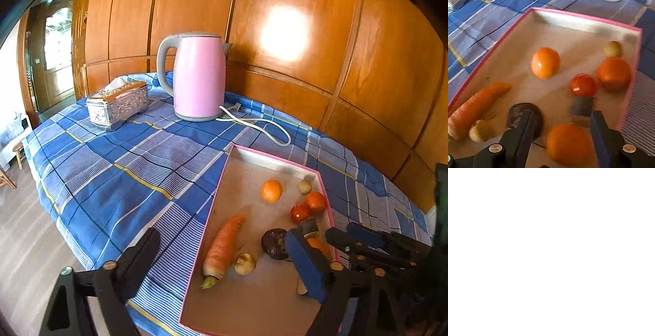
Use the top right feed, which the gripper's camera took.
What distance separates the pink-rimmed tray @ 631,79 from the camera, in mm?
179
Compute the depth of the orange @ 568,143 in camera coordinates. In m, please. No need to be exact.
0.15
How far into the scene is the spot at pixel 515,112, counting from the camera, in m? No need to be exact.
0.18
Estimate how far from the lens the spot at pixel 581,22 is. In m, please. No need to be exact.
0.26
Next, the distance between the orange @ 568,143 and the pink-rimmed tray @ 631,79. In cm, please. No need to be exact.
10
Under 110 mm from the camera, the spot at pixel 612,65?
no
